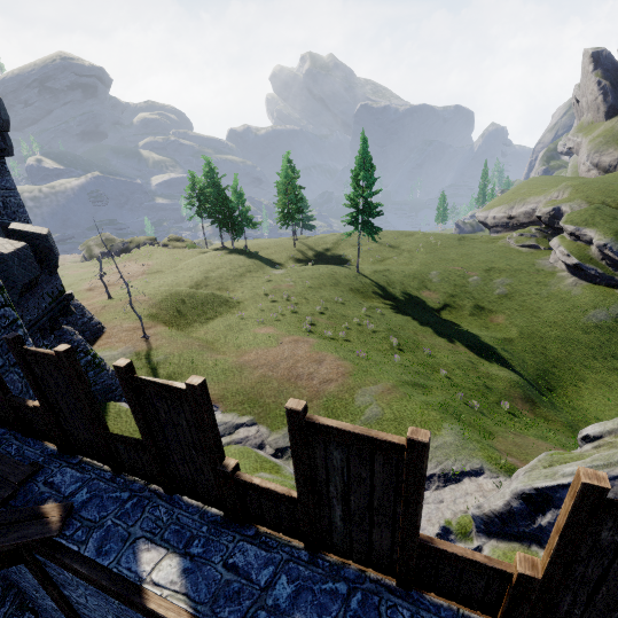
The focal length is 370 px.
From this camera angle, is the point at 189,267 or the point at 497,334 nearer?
the point at 497,334

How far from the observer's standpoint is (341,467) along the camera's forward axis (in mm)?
3173

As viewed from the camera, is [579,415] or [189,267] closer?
[579,415]

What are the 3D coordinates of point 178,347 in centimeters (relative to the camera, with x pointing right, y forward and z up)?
(-920, 2605, -281)

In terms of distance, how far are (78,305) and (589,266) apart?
4874 centimetres

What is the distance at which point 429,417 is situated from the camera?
18312mm

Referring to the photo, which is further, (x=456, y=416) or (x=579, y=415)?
(x=579, y=415)

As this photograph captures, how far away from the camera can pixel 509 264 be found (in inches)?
1796

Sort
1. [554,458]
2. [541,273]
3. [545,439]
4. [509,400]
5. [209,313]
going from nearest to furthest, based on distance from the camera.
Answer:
1. [554,458]
2. [545,439]
3. [509,400]
4. [209,313]
5. [541,273]

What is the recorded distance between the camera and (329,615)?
11.1 ft

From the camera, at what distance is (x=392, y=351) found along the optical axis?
94.2 feet

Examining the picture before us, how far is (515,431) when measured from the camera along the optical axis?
2093 cm

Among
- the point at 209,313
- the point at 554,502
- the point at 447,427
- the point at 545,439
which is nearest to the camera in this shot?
the point at 554,502

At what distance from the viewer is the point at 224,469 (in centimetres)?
386

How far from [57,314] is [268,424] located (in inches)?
460

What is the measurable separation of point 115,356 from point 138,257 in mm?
41314

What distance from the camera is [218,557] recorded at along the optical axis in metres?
3.95

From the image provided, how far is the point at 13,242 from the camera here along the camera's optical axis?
48.6 feet

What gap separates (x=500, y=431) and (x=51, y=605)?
20507 mm

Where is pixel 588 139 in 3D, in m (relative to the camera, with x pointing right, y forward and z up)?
(48.08, 62.87, 28.99)

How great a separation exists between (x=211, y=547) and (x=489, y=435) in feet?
57.2

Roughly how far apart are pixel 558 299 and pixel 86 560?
44728 mm

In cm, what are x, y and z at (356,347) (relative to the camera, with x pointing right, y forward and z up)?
(330, 2547, -278)
